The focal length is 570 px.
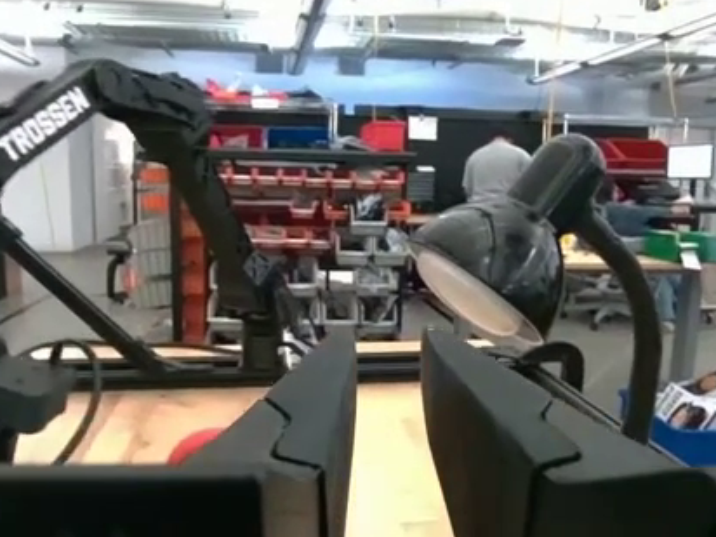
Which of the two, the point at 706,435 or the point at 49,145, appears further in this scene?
the point at 706,435

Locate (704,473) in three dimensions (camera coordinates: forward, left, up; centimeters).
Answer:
(3.6, -2.1, -1.3)

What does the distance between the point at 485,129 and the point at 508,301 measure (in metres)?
4.671

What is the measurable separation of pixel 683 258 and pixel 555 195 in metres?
2.310

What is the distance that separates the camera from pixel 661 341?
0.467 metres

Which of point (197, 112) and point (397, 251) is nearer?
point (197, 112)

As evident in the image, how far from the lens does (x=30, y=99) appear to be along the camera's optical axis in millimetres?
443

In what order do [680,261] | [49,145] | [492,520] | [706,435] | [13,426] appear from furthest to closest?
[680,261]
[706,435]
[49,145]
[13,426]
[492,520]

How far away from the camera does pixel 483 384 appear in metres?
0.079

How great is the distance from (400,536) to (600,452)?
432 mm

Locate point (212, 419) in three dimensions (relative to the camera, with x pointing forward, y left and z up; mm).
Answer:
(639, 167, -173)

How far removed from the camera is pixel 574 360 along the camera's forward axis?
2.631ft

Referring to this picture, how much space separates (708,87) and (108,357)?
5770mm

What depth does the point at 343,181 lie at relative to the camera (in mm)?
2207

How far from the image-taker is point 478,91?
16.311ft

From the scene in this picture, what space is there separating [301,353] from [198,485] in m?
0.742

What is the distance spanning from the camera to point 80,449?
0.561m

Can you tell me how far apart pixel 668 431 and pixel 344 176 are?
4.968 feet

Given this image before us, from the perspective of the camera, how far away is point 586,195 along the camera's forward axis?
42.9cm

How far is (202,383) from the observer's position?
0.730 m

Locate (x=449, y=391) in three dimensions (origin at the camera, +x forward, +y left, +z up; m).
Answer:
(0.085, -0.013, -0.018)

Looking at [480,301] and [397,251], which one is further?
[397,251]

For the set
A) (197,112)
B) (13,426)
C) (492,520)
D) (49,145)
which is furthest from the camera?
(197,112)
